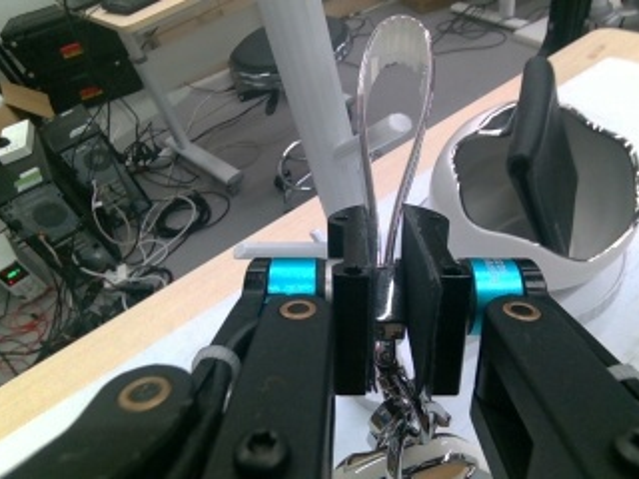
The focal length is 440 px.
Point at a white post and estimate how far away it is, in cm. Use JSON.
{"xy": [308, 110], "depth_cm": 15.5}
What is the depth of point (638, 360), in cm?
27.5
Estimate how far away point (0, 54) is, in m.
2.004
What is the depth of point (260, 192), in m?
1.525
